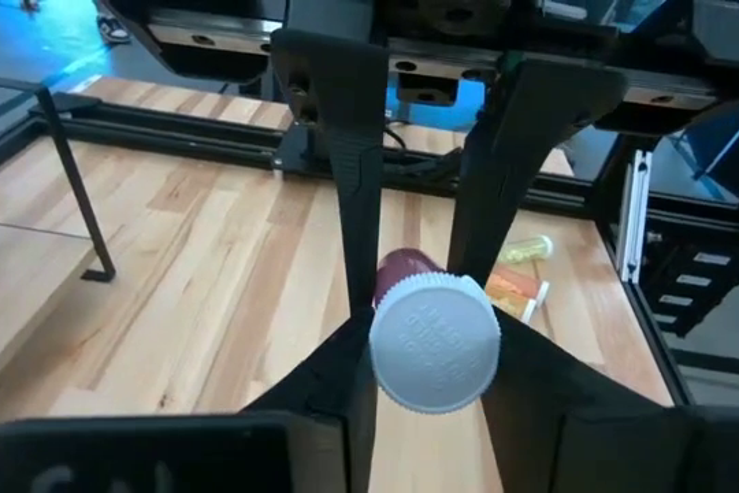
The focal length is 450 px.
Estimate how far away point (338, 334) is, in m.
0.088
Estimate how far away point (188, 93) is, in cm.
69.6
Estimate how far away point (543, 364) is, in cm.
7.3
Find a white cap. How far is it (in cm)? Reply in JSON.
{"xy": [435, 329], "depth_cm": 8.4}
